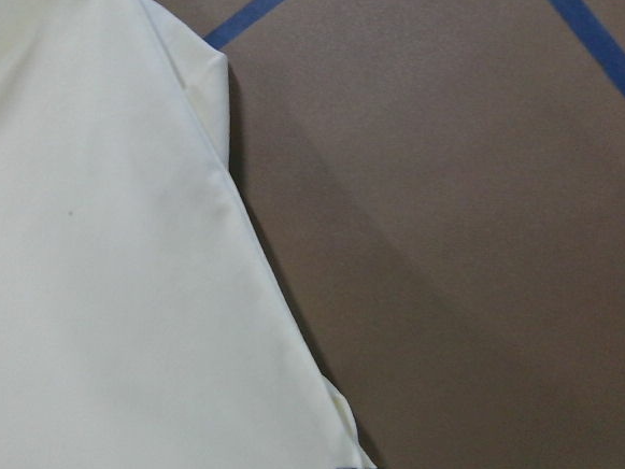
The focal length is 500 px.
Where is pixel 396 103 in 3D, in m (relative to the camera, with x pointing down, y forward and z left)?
(-0.056, 0.212, -0.036)

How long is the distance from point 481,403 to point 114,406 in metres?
0.16

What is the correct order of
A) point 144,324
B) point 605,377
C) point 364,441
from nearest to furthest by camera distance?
1. point 605,377
2. point 364,441
3. point 144,324

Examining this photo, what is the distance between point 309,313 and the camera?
0.21 m

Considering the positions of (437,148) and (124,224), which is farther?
(124,224)

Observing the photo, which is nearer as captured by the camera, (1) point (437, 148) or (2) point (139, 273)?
(1) point (437, 148)

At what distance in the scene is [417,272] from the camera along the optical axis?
8.06 inches

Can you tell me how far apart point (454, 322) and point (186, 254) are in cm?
12.0

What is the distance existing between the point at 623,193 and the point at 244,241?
15.2cm

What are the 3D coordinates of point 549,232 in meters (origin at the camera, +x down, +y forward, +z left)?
(-0.001, 0.193, -0.092)

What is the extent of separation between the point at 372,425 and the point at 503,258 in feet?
0.28

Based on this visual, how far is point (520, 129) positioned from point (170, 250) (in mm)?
159

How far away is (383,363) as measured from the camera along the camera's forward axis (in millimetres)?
205

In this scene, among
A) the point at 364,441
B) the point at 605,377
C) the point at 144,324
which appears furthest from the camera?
the point at 144,324

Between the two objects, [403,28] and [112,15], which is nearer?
[403,28]

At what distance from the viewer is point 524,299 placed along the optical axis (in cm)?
19.3

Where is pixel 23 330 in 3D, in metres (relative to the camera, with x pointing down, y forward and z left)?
(0.047, 0.243, 0.140)

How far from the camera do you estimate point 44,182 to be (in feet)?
0.82

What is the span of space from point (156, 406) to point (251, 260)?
0.08 m

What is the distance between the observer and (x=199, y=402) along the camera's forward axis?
0.721ft

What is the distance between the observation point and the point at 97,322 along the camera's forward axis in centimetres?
23.4

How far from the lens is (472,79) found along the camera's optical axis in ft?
0.67

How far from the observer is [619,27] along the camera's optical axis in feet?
0.63
